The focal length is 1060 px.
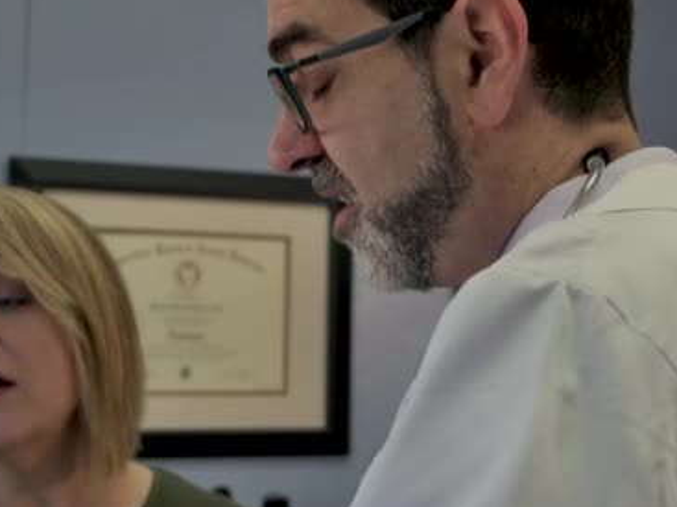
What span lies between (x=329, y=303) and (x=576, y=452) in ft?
4.83

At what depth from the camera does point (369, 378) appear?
2.01 meters

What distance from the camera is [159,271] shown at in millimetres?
1913

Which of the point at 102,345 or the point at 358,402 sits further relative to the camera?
the point at 358,402

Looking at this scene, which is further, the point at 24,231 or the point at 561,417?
the point at 24,231

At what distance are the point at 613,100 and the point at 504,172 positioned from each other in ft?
0.35

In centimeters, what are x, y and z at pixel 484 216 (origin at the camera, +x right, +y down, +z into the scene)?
(10, -3, 75)

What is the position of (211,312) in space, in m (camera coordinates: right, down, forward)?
(-0.23, 0.11, 1.94)

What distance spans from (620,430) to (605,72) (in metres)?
0.34

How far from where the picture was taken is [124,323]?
4.14 ft

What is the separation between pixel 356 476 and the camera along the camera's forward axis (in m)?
1.98

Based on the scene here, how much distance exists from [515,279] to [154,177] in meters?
1.44

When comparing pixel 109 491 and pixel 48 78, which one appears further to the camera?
pixel 48 78

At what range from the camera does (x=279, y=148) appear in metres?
0.88

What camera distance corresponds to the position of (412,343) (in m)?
2.04

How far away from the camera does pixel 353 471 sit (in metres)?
1.98

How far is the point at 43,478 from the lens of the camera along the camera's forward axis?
123cm

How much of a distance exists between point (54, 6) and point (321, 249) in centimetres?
64

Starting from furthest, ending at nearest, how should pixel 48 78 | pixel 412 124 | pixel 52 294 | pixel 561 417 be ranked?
pixel 48 78, pixel 52 294, pixel 412 124, pixel 561 417

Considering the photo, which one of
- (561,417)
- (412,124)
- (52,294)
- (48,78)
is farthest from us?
(48,78)

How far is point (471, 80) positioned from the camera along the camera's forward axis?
728mm

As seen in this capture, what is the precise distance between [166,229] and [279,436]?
0.43 m

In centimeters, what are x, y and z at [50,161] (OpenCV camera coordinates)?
(-50, -16, 187)
